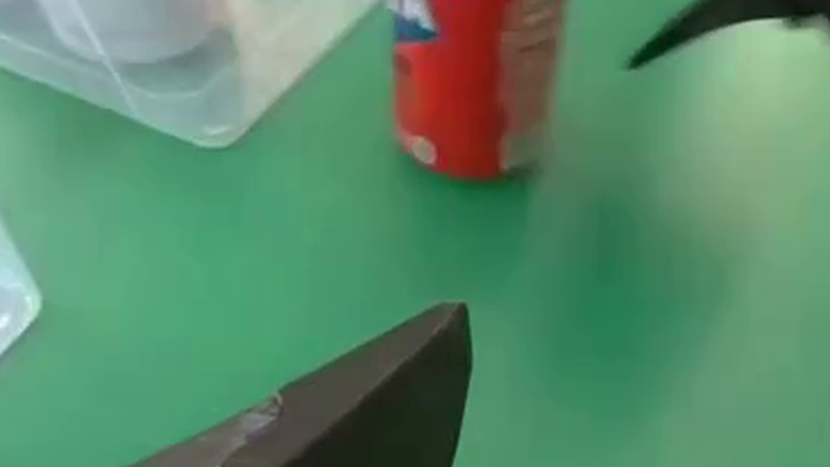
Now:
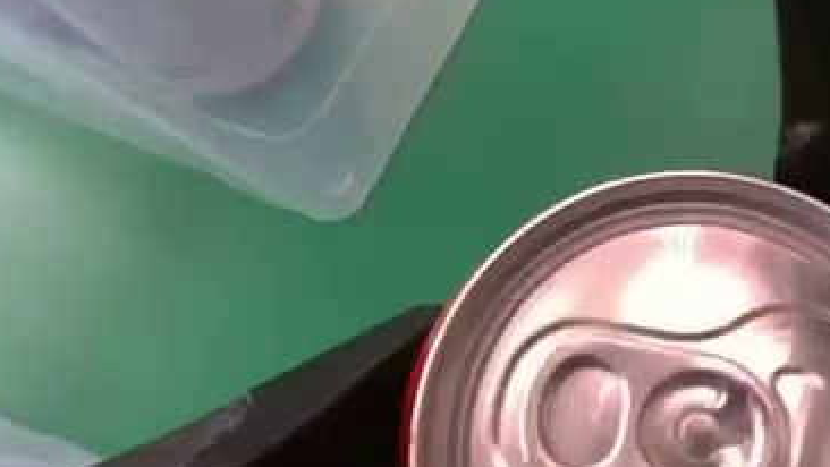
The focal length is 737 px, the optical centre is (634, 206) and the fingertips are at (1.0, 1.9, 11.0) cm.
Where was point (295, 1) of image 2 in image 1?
[203, 18]
